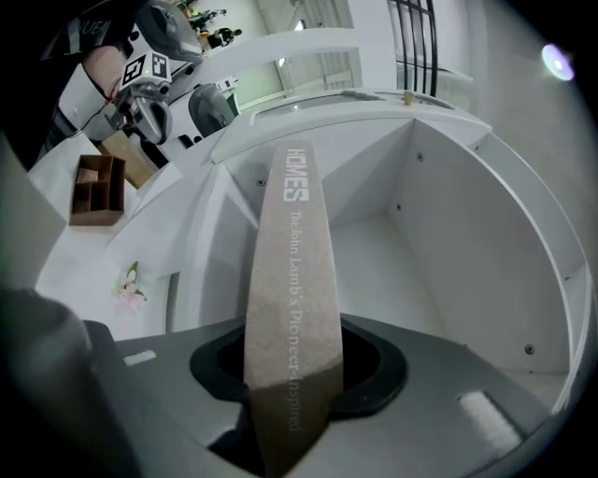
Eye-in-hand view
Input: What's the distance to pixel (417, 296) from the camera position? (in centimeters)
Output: It's roughly 24.7 centimeters from the lens.
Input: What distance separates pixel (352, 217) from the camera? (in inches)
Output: Close to 13.1 inches.
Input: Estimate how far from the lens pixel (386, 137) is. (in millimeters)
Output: 174 millimeters, roughly.
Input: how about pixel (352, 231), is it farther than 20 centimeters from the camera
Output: yes
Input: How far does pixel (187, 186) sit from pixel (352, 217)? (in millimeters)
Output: That's roughly 346 millimeters.
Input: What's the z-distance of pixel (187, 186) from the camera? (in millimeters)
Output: It's about 184 millimeters away.
